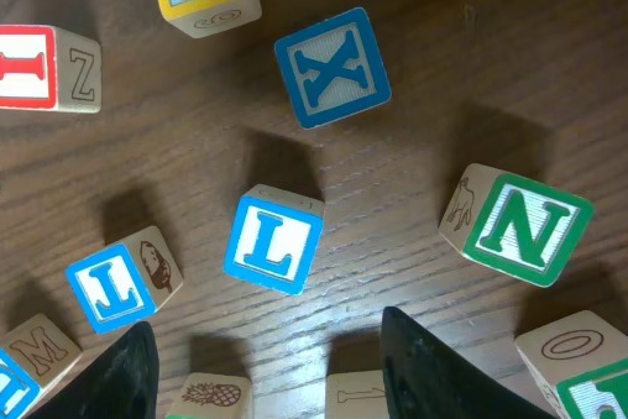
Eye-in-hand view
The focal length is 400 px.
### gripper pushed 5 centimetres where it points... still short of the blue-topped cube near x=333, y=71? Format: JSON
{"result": true}

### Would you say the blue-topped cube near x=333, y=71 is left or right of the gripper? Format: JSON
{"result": "right"}

